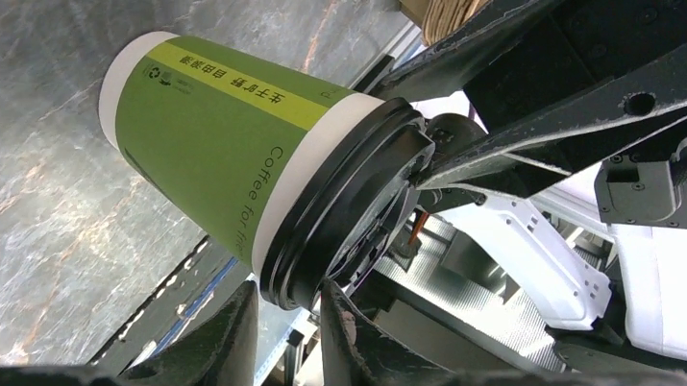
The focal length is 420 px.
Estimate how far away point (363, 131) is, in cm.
12.6
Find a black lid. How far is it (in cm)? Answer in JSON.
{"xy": [352, 210], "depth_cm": 12.6}
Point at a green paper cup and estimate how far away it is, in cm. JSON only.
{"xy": [230, 127], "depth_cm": 13.8}
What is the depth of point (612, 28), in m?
0.17
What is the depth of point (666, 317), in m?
0.35
